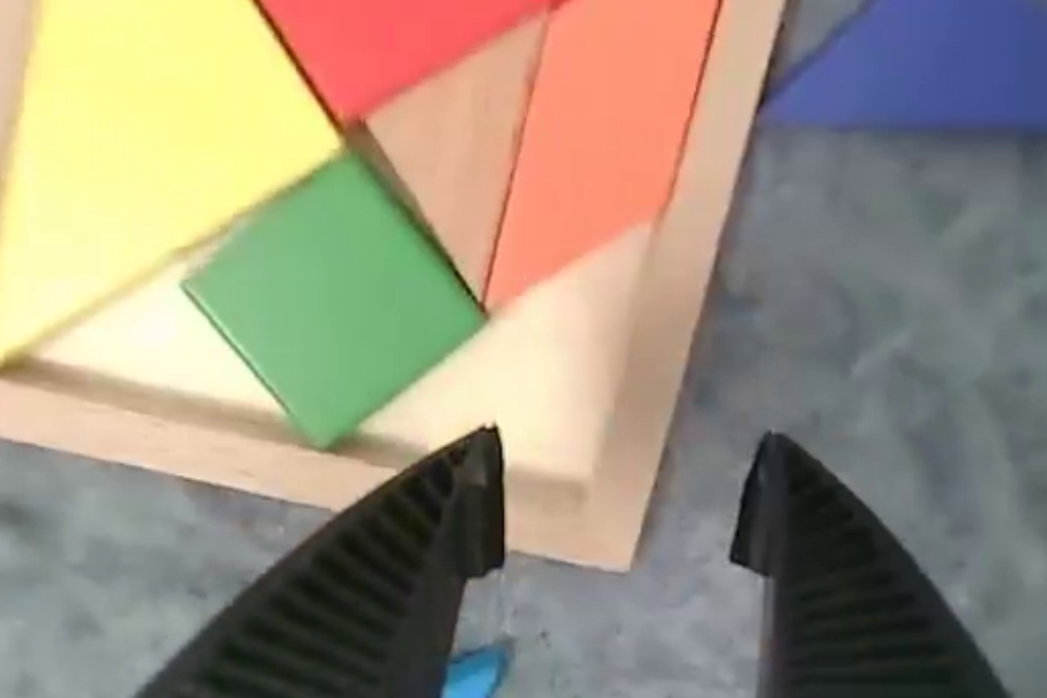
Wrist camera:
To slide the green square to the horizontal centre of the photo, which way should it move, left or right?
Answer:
right
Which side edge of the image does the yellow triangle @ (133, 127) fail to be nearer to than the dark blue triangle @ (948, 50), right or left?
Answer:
right
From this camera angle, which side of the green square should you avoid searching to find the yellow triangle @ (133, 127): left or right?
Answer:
right
